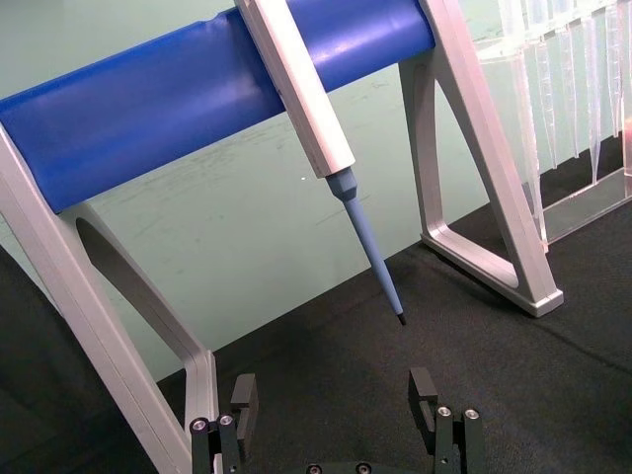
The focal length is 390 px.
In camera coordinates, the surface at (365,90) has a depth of 0.694 m.
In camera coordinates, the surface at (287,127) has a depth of 0.665 m.
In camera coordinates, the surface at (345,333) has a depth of 0.364 m.
